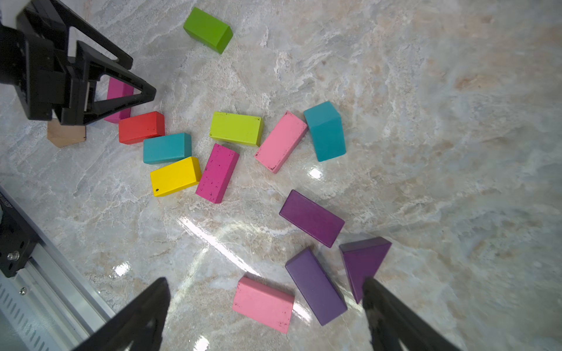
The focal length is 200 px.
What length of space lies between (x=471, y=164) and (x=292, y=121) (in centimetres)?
17.4

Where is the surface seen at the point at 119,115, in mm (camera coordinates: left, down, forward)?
(205, -77, 270)

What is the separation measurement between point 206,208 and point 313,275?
0.141 metres

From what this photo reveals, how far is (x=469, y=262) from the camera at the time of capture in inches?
6.99

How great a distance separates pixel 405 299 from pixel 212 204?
0.220 metres

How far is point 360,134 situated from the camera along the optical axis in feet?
0.690

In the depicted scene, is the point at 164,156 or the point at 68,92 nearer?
the point at 68,92

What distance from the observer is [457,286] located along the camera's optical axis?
7.00 inches

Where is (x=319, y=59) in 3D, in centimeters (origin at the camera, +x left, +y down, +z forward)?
(-5.9, -12.6, 22.9)

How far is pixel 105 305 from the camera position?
25.8cm

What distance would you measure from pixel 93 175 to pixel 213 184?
19.9cm

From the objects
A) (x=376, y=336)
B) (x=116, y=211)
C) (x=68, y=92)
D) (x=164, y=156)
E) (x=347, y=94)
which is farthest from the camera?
(x=116, y=211)

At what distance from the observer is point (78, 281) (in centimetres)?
27.2

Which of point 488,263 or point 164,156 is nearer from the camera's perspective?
point 488,263

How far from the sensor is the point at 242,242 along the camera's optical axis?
227 millimetres

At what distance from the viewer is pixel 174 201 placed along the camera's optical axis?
252mm

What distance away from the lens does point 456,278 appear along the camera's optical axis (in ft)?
0.586

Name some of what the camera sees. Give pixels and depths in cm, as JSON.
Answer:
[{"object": "purple block", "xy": [315, 285], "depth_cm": 19.0}, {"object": "purple wedge", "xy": [363, 261], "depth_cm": 17.1}, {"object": "pink block", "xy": [262, 303], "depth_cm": 20.0}]
